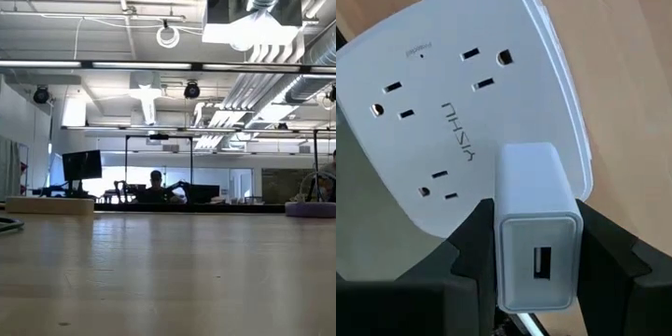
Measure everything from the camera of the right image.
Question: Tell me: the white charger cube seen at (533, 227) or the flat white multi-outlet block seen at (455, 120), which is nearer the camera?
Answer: white charger cube

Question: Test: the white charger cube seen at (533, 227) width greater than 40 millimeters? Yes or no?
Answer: no

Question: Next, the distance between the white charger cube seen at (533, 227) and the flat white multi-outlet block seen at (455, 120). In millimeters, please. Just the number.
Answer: 76

